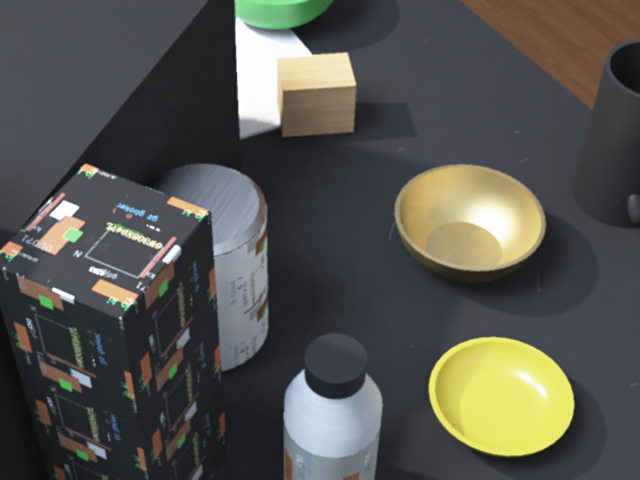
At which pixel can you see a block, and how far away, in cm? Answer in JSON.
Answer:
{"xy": [315, 94], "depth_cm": 78.4}

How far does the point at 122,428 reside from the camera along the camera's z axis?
49.8 cm

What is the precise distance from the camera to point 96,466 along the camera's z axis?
539mm

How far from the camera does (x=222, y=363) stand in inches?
25.58

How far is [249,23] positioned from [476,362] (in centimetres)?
36.9

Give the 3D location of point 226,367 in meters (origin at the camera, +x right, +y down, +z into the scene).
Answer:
(-0.056, 0.076, 0.654)

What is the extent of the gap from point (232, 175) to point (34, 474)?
0.197m

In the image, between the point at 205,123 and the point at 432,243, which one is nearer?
the point at 205,123

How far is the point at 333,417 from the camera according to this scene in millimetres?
525

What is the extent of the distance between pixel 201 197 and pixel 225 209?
0.017 m

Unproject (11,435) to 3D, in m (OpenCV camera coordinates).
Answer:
(-0.157, 0.099, 0.554)

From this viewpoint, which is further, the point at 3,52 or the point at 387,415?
the point at 387,415

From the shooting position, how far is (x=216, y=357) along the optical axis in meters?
0.549

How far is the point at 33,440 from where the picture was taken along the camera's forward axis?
0.580 m

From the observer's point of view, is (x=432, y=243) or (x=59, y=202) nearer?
(x=59, y=202)

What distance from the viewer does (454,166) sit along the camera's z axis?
2.434 ft

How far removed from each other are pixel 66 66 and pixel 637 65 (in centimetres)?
38.0

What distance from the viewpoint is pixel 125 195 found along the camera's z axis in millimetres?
485
